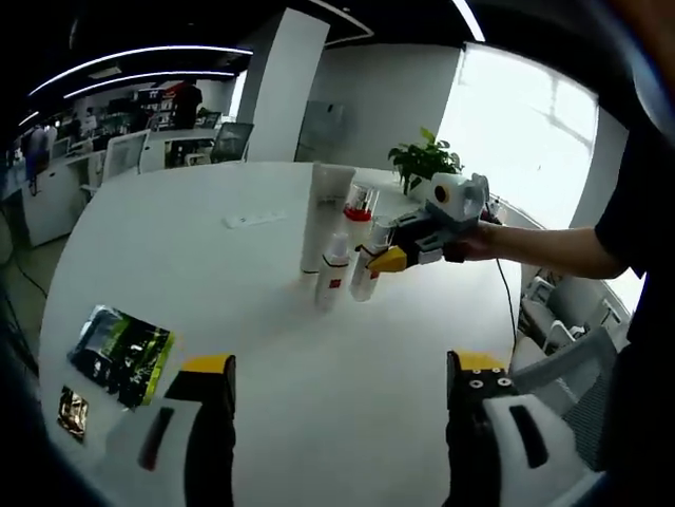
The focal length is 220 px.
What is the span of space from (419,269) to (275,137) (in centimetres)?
275.1

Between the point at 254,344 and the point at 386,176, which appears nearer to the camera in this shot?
the point at 254,344

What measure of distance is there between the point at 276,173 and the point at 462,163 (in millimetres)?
2142

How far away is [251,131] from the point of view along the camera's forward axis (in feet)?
5.541

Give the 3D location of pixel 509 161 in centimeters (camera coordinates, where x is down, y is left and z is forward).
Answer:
(-96.2, -175.9, 167.5)

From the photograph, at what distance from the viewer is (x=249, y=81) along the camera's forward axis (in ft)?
6.926

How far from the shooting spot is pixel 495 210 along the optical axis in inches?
50.17

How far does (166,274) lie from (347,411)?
1.068 feet

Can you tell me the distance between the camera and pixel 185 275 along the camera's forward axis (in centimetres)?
28.7

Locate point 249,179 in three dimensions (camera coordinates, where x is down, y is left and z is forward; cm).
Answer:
(-27.0, 33.4, 72.9)

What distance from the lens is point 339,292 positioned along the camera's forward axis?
303 mm

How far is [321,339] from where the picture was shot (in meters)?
0.269

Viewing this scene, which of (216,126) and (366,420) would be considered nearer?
(366,420)

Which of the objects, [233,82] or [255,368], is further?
[233,82]

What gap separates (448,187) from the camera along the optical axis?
0.251 meters

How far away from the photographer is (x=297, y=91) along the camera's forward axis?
7.496ft

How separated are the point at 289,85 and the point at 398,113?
1.423m
